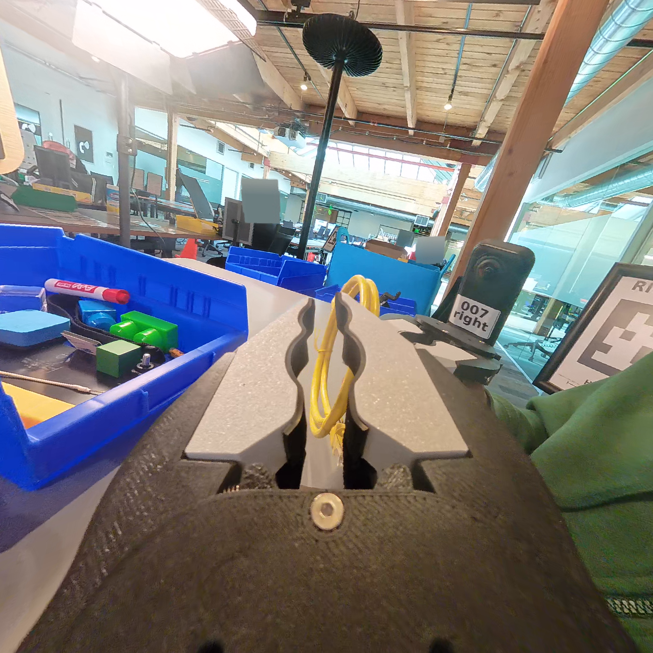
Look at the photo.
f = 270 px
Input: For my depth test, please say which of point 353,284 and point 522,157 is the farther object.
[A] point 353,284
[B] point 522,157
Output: [B] point 522,157
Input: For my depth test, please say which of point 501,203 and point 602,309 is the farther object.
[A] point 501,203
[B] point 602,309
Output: [A] point 501,203
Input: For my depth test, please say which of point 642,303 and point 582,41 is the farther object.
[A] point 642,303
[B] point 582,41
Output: [B] point 582,41
